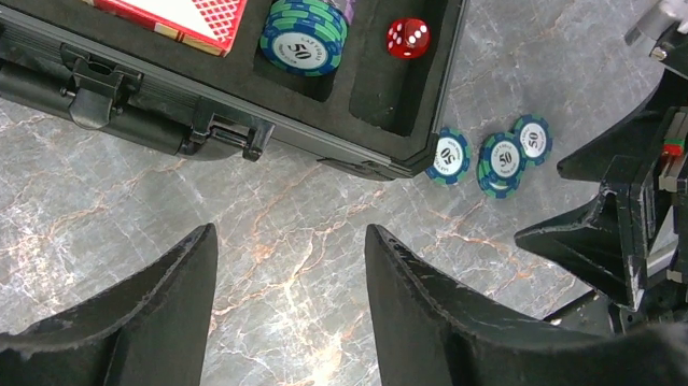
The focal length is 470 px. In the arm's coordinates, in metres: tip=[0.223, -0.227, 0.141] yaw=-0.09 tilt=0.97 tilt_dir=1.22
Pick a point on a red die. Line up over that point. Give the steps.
Red die: pixel (408, 31)
Where the gripper would land: (216, 218)
Offset right in the image ≈ 0.093 m
Offset up in the image ≈ 0.101 m
Image right, in the arm's axes = (cos(yaw), sin(yaw)) = (cos(-0.09), sin(-0.09)) = (0.996, -0.090)
Image up, in the arm's axes = (-sin(yaw), cos(yaw)) = (0.090, 0.996)
Move = offset right × image right + offset up × image up = 0.093 × (0.996, -0.090) + 0.101 × (0.090, 0.996) = (0.102, 0.092) m
New position = tip + move = (0.223, -0.227) + (0.102, 0.092) = (0.325, -0.135) m
Length of the move = √(0.102² + 0.092²) = 0.137 m
Lined up before moving (within 0.02 m)? 0.137 ≥ 0.02, so no
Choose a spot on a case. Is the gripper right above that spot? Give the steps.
Case: pixel (59, 57)
Where the gripper would land: (216, 218)
Offset right in the image ≈ -0.078 m
Offset up in the image ≈ 0.073 m
Image right, in the arm's axes = (cos(yaw), sin(yaw)) = (cos(-0.09), sin(-0.09)) = (0.996, -0.090)
Image up, in the arm's axes = (-sin(yaw), cos(yaw)) = (0.090, 0.996)
Move = offset right × image right + offset up × image up = -0.078 × (0.996, -0.090) + 0.073 × (0.090, 0.996) = (-0.071, 0.080) m
New position = tip + move = (0.223, -0.227) + (-0.071, 0.080) = (0.152, -0.147) m
Length of the move = √((-0.071)² + 0.080²) = 0.107 m
Lined up (within 0.02 m)? 0.107 ≥ 0.02, so no
